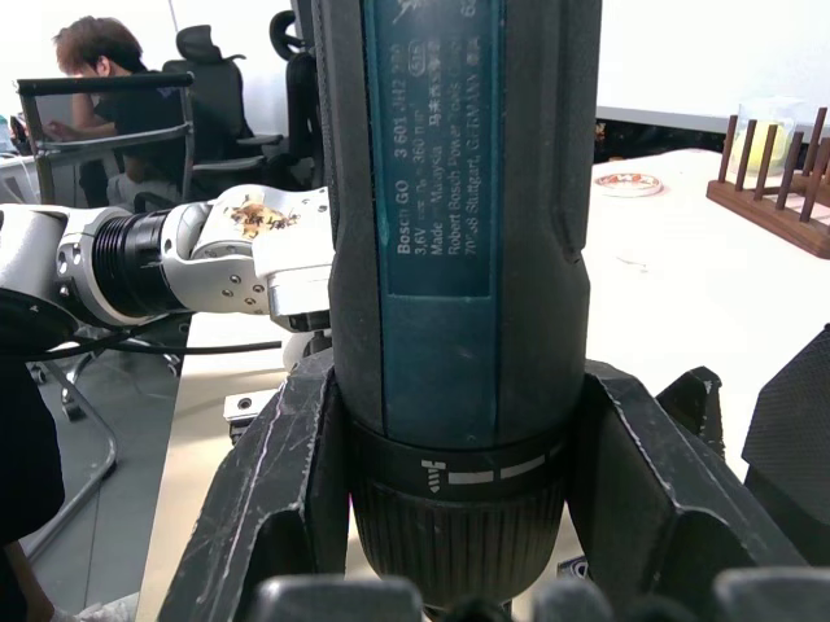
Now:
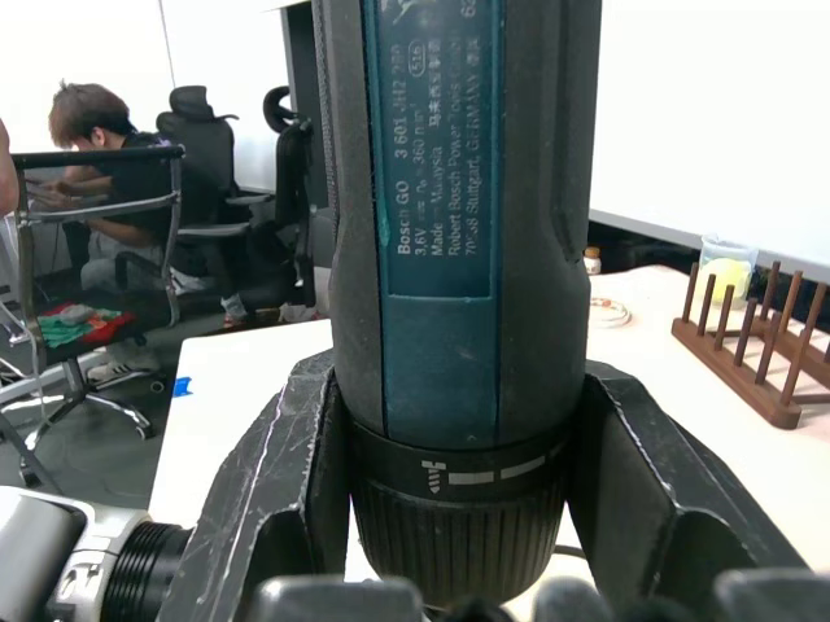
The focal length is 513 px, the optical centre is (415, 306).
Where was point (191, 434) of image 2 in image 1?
hidden
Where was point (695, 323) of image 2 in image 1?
[732, 182]
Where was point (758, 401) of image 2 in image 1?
[803, 236]
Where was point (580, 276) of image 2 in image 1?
on the gripper
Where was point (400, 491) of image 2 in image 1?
on the gripper
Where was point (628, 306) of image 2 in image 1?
[659, 178]
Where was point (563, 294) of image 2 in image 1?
on the gripper
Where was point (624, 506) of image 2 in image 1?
on the gripper
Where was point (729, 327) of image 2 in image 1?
[768, 184]
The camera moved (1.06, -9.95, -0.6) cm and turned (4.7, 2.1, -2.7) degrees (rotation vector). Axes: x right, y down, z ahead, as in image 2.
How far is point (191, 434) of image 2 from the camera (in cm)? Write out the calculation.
Match in image 1: hidden, so can't triangulate
Depth by eye ≈ 48.0 cm
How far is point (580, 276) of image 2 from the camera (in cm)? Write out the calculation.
Match in image 1: it moves with the camera, so can't triangulate
Depth by eye ≈ 6.7 cm
